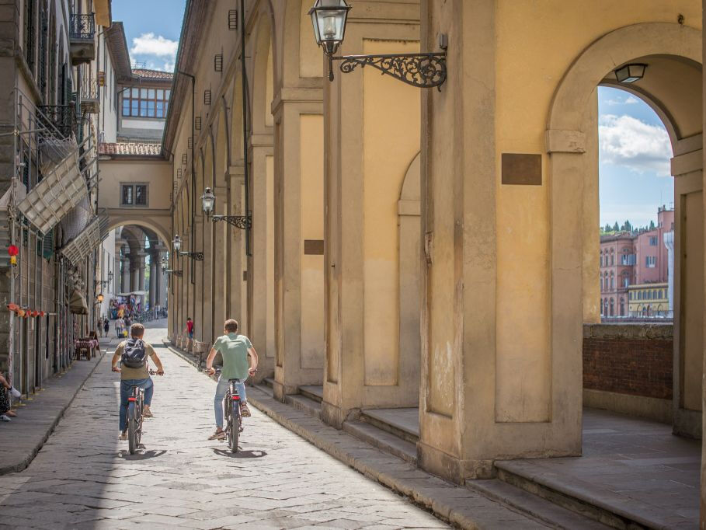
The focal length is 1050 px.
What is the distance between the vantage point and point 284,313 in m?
16.1

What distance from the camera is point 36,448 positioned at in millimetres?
11074

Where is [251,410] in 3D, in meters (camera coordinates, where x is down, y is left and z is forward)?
(2.25, 1.57, 16.20)

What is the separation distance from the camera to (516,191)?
861 centimetres

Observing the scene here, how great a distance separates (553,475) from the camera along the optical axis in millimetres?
7563

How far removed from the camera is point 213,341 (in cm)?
2972

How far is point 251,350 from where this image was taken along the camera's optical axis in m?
11.9

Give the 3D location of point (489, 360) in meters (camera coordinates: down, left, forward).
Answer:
(0.76, -1.09, 8.41)

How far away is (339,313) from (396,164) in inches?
77.8

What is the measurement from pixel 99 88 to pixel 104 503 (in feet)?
133

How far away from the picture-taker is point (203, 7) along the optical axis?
3289 centimetres

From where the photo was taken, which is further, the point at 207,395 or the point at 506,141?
the point at 207,395

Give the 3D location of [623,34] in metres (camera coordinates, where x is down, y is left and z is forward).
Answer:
(-1.90, -2.23, 8.70)

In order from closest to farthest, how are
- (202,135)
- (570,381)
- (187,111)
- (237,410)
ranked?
1. (570,381)
2. (237,410)
3. (202,135)
4. (187,111)

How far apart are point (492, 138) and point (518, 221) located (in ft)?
2.32

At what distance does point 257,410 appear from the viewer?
53.1 ft

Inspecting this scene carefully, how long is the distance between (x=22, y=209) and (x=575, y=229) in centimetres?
986

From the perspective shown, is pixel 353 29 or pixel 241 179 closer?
pixel 353 29

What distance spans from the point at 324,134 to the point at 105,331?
4338 cm

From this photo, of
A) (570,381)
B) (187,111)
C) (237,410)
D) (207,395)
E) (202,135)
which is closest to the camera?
(570,381)

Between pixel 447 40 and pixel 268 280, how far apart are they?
446 inches

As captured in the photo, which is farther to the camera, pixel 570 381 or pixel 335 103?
pixel 335 103

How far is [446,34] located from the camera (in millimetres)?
8900
